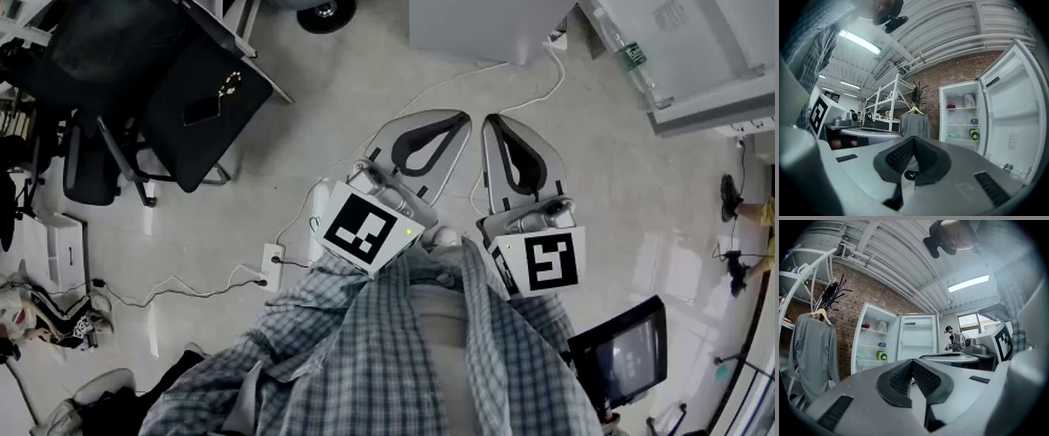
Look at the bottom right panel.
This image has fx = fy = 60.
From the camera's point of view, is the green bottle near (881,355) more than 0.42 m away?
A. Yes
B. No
A

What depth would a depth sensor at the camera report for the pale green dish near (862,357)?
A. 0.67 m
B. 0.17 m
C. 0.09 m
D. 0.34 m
A

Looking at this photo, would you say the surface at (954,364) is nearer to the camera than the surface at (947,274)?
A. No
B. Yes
B

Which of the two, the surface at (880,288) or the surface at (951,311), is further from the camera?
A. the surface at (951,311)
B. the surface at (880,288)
A

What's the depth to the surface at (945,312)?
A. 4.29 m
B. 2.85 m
B

